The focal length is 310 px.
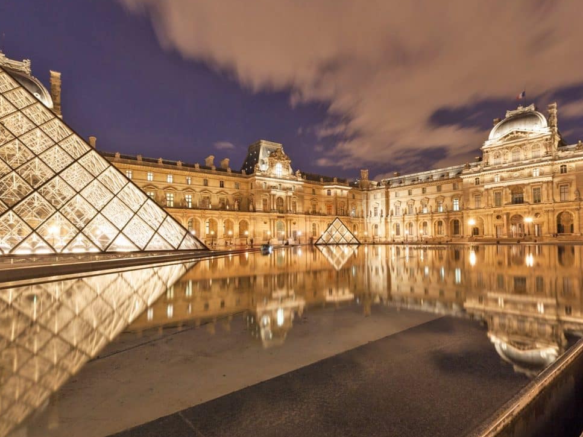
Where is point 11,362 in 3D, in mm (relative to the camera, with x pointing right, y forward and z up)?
(-3038, 3539, -1571)

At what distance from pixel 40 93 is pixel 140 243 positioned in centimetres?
2697

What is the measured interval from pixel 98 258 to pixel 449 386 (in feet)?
54.8

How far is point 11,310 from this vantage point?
591 cm

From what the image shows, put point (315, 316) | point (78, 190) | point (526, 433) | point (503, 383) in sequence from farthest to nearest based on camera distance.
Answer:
point (78, 190), point (315, 316), point (503, 383), point (526, 433)

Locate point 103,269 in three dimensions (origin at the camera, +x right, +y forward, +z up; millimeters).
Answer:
(-7054, 11988, -1908)

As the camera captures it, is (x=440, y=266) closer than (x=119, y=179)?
Yes

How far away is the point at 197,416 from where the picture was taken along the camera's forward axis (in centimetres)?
235

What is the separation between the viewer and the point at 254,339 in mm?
4115

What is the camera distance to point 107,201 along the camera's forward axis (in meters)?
17.1

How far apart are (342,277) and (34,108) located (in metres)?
18.6

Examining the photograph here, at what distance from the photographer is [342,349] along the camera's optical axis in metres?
3.65

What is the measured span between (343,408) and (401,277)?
7.27m

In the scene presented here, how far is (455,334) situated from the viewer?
403 cm

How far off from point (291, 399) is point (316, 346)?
129cm

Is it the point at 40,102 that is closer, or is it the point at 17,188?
the point at 40,102

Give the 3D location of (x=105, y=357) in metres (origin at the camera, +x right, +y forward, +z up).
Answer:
(-2.14, 3.68, -1.60)

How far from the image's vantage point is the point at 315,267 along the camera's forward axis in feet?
40.3

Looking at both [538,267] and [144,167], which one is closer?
[538,267]

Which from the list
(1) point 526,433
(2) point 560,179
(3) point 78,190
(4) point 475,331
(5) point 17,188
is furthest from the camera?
(2) point 560,179

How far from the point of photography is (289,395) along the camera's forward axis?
262 cm

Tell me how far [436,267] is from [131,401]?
1118 cm

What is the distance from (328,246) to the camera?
33.9 m
